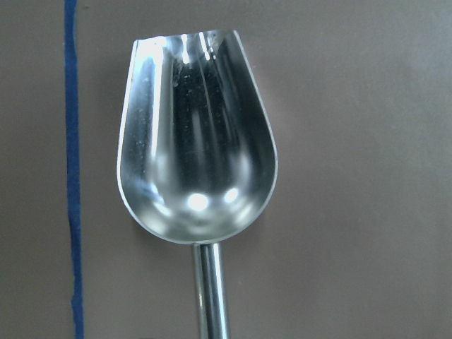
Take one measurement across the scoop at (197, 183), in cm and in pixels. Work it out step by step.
Physical size ≈ 18.7 cm
Opposite edges: (197, 33), (197, 292)
Apparent size = 292 − 33 = 259 px
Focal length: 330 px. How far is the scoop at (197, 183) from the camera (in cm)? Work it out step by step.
Distance = focal length × physical size / apparent size = 330 × 18.7 / 259 = 23.8 cm
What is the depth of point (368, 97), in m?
0.238
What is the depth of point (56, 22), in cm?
24.3
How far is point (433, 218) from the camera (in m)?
0.237
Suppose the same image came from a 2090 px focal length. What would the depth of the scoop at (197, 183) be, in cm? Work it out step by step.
Distance = focal length × physical size / apparent size = 2090 × 18.7 / 259 = 150.9 cm
